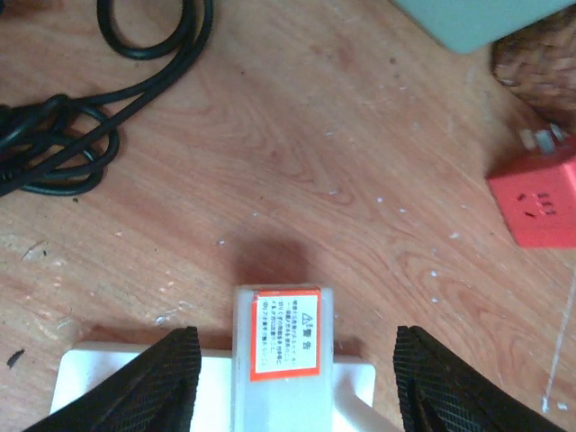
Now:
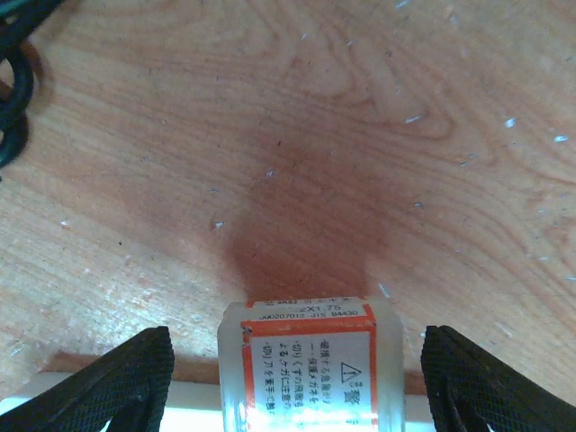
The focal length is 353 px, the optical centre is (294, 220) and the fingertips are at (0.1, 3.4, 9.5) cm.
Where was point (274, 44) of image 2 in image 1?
[263, 143]
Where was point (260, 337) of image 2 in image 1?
[262, 297]
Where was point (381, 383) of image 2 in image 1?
[321, 325]
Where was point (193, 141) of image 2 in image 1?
[211, 190]
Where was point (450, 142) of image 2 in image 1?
[351, 206]
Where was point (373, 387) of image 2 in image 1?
[318, 327]
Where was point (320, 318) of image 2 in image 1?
[292, 288]
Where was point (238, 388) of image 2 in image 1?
[248, 328]
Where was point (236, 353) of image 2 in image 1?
[248, 306]
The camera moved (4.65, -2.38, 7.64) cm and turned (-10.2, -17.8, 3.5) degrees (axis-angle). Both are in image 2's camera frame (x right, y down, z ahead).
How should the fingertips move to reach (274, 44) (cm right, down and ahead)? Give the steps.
Match in image 1: (263, 143)
Lens distortion: small
Without the rotation = (263, 143) rotated by (10.2, 17.8, -3.5) degrees = (369, 70)
Parallax in x = 369 - 274 = 95 px
Pixels from centre = 369 - 294 = 75 px
Depth = (focal length × move right - pixels from centre × move ahead) / parallax = (353 × 4.65 - 75 × 7.64) / 95 = (1641.45 - 573) / 95 = 1068.45 / 95 = 11.2 cm
Right of the camera = (x - centre x) × depth / focal length = (274 - 294) × 11.2 / 353 = -0.6 cm
Down from the camera = (y - centre y) × depth / focal length = (44 - 220) × 11.2 / 353 = -5.6 cm
From the fingertips = (right, down, depth) - fingertips = (-0.6, -5.6, 11.2) - (0.1, 3.4, 9.5) = (-0.7, -9.0, 1.7) cm
Is that point where the fingertips would close? no
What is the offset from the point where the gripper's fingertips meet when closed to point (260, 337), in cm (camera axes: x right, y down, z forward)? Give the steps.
Match in image 1: (262, 297)
Lens distortion: small
Without the rotation = (262, 297) rotated by (10.2, 17.8, -3.5) degrees = (376, 232)
Parallax in x = 376 - 260 = 116 px
Pixels from centre = 376 - 294 = 82 px
Depth = (focal length × move right - pixels from centre × move ahead) / parallax = (353 × 4.65 - 82 × 7.64) / 116 = (1641.45 - 626.48) / 116 = 1014.97 / 116 = 8.7 cm
Right of the camera = (x - centre x) × depth / focal length = (260 - 294) × 8.7 / 353 = -0.8 cm
Down from the camera = (y - centre y) × depth / focal length = (337 - 220) × 8.7 / 353 = 2.9 cm
From the fingertips = (right, down, depth) - fingertips = (-0.8, 2.9, 8.7) - (0.1, 3.4, 9.5) = (-0.9, -0.5, -0.8) cm
Is that point where the fingertips would close? yes
